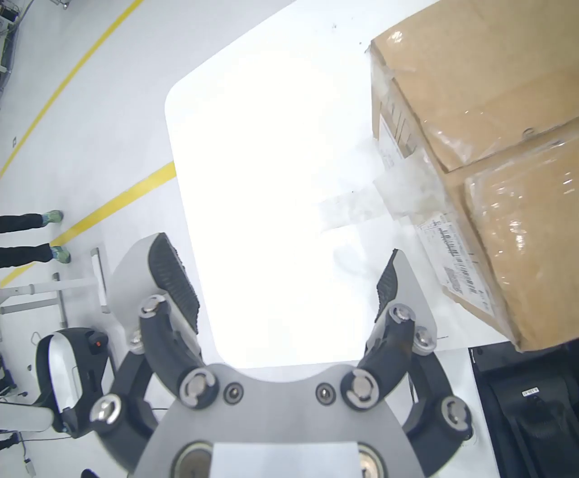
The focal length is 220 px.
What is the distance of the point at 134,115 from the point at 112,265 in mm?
1035

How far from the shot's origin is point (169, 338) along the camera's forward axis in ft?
0.24

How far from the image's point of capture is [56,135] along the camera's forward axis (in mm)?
1787

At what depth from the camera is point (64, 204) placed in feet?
5.60

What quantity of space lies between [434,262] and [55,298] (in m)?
2.58

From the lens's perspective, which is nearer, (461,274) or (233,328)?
(461,274)

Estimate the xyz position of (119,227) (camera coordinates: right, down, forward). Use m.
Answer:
(-1.114, -0.093, 1.432)

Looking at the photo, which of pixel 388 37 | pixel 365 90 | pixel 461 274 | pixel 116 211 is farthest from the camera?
pixel 116 211

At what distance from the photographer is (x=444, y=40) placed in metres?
0.13

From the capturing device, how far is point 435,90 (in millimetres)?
136

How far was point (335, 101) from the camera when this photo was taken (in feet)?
1.05

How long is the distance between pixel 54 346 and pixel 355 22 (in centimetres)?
205.9

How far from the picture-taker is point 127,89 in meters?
1.41

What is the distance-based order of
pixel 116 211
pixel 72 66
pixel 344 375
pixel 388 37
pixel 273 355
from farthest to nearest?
pixel 72 66 → pixel 116 211 → pixel 273 355 → pixel 388 37 → pixel 344 375

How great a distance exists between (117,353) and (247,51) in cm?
188.3

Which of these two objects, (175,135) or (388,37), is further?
(175,135)

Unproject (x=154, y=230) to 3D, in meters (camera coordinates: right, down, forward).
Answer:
(-0.790, -0.070, 1.308)

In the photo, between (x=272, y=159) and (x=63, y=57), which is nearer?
(x=272, y=159)

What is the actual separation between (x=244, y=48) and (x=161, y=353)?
1.641 feet

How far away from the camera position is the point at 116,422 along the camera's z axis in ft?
0.20

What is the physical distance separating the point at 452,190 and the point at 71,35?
3314mm

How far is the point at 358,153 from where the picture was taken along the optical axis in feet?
1.02

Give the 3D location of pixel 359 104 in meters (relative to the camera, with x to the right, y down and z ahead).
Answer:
(0.113, -0.200, 0.309)
